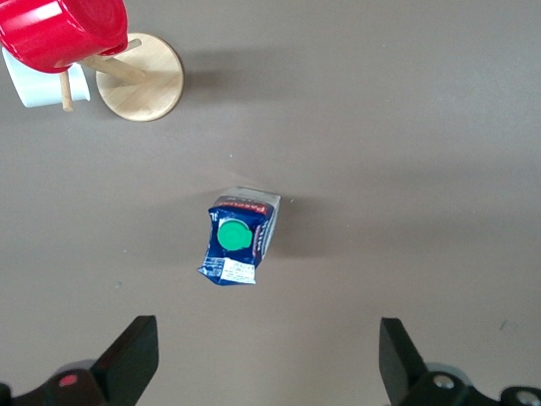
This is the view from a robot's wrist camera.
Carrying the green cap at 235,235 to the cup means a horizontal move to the left in the frame.
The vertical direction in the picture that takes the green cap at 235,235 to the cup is up.
